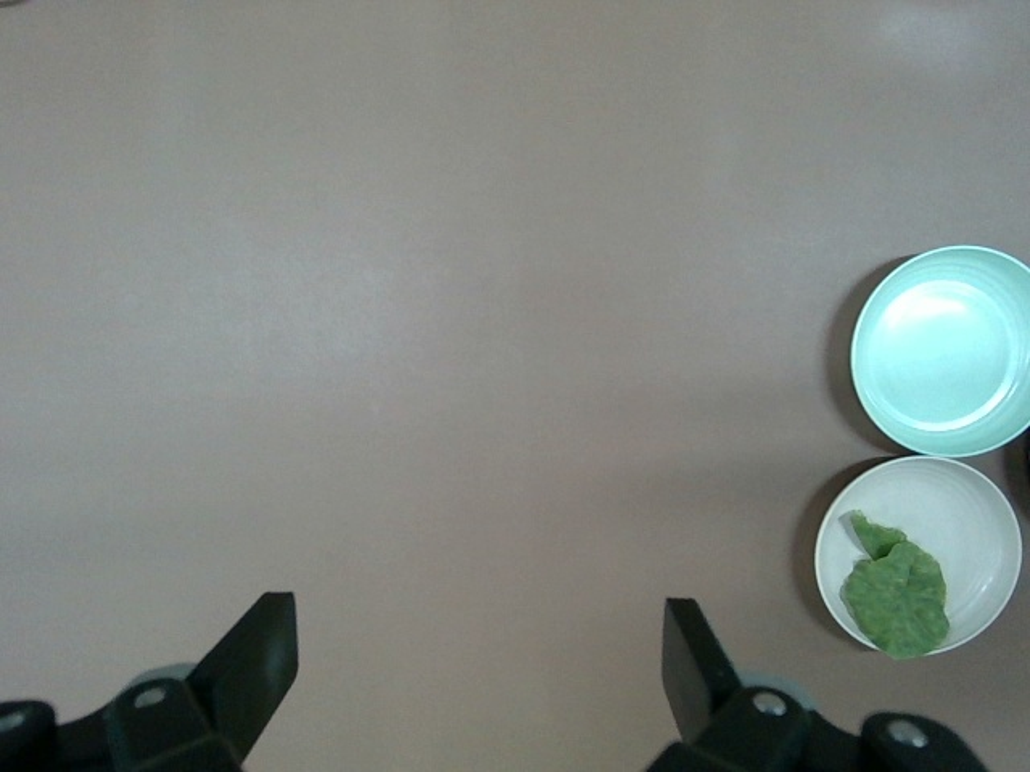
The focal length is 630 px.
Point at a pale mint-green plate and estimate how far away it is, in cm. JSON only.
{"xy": [943, 348], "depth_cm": 59.3}
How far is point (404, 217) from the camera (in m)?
0.592
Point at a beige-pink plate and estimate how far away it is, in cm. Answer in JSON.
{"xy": [968, 500], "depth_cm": 60.1}
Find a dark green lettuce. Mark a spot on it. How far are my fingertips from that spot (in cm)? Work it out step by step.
Where the fingertips would meet: at (480, 628), depth ~ 16.4 cm
Dark green lettuce: at (897, 591), depth ~ 60.6 cm
Forward = object depth - fingertip depth = 60.6 - 16.4 = 44.2 cm
Right of the fingertips ~ 38.0 cm
Down from the fingertips ~ 13.2 cm
Total distance = sqrt(forward**2 + right**2 + down**2) = sqrt(44.2**2 + 38.0**2 + 13.2**2) = 59.8 cm
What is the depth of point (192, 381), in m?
0.606
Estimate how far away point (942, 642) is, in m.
0.606
